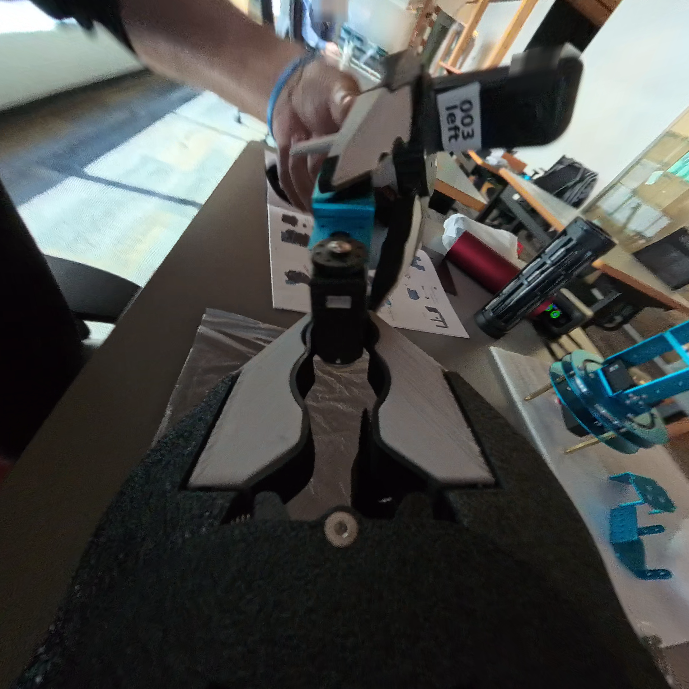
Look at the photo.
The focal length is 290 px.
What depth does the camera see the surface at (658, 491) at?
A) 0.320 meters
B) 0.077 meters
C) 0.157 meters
A
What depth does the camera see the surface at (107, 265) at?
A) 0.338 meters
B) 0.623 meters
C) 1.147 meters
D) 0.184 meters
C
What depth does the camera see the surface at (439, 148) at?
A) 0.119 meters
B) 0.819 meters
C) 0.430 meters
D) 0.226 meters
D
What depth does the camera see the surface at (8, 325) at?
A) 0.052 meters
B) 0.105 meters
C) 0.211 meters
C
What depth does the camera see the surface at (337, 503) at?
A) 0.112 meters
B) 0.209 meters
B
